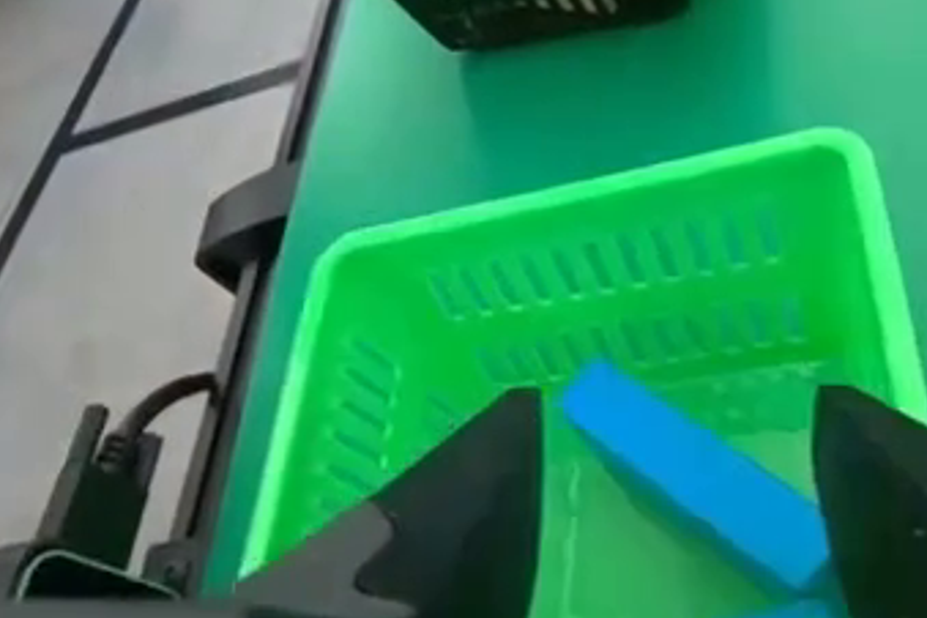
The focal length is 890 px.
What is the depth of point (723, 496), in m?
0.15
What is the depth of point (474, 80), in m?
0.30
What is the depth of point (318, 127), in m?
0.32
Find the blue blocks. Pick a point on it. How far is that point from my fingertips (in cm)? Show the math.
Where the fingertips would meet: at (676, 422), depth: about 10.9 cm
Blue blocks: at (687, 490), depth: about 15.8 cm
Forward = object depth - fingertip depth = 15.8 - 10.9 = 4.9 cm
Right of the fingertips: about 0.7 cm
Down from the fingertips: about 2.0 cm
Distance = sqrt(forward^2 + right^2 + down^2) = sqrt(4.9^2 + 0.7^2 + 2.0^2) = 5.3 cm
